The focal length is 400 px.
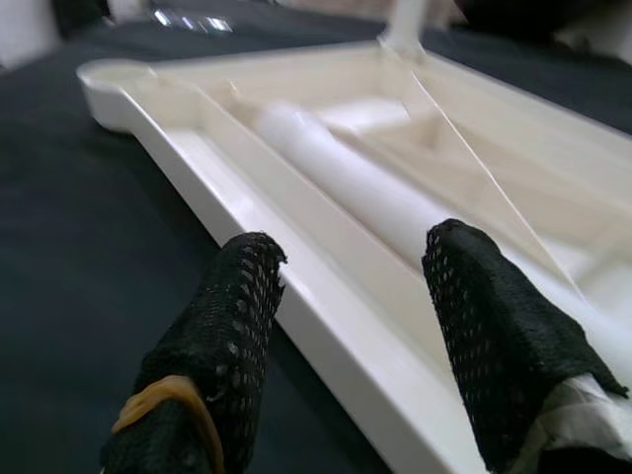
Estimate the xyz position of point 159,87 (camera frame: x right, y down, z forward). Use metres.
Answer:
(-0.110, -0.103, 0.283)

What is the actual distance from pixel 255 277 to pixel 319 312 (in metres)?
0.07

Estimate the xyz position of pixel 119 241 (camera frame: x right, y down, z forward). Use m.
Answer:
(-0.108, 0.005, 0.221)

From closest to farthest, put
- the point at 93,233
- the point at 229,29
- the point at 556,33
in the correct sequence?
the point at 93,233
the point at 229,29
the point at 556,33

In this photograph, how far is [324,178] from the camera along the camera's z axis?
0.24m

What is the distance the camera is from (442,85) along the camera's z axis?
391 millimetres

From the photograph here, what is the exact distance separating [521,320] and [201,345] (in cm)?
4.8

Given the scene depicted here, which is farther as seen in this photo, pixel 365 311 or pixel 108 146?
pixel 108 146

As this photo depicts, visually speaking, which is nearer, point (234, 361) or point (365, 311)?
point (234, 361)

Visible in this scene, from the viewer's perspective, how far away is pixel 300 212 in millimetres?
228

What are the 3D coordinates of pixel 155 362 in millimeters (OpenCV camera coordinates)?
(-24, 20, 60)

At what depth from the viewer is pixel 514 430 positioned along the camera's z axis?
60 millimetres

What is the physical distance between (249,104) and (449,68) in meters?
0.21

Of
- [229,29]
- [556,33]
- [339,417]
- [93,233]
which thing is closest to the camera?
[339,417]

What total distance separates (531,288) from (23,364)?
0.18m

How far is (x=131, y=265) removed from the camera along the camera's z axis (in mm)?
208

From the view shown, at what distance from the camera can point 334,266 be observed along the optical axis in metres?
0.21

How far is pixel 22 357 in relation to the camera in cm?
16.1

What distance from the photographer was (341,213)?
0.21 metres

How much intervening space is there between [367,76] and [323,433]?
0.34 m

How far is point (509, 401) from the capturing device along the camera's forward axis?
0.06 m

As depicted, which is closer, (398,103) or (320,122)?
(320,122)

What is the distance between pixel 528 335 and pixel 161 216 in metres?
0.22
